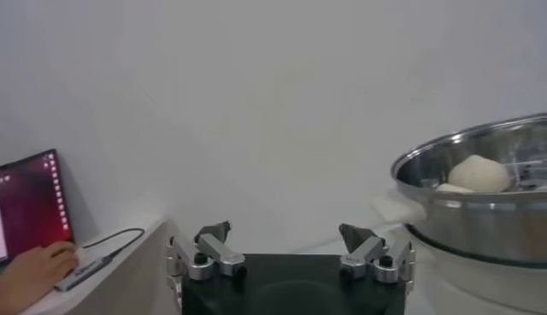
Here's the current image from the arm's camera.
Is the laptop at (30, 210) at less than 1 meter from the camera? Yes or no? Yes
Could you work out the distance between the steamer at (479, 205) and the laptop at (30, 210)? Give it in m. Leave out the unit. 0.899
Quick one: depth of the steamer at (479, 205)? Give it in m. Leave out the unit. 0.264
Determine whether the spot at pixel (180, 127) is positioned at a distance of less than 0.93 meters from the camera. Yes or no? Yes
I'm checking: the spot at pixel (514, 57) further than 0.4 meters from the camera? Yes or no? Yes
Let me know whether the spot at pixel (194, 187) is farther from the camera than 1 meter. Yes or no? No
